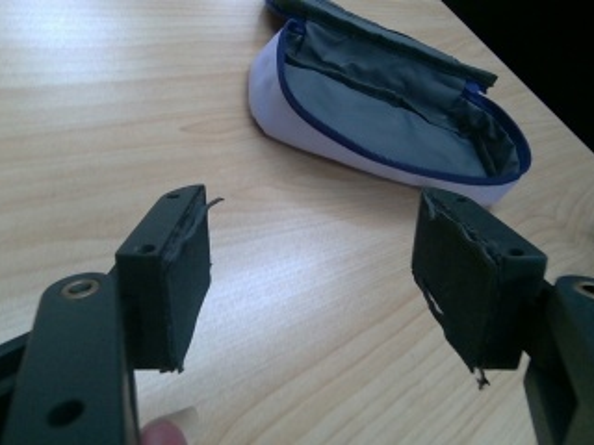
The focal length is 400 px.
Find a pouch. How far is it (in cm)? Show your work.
Pixel: (370, 101)
Edge pixels: (258, 55), (530, 151)
Size in pixels = √((530 - 258)² + (151 - 55)²) = 288 px
True size ≈ 22.3 cm
Depth = focal length × true size / size in pixels = 400 × 22.3 / 288 = 31.0 cm
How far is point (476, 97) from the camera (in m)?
0.356
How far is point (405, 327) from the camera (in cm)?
23.3
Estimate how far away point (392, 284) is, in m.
0.248
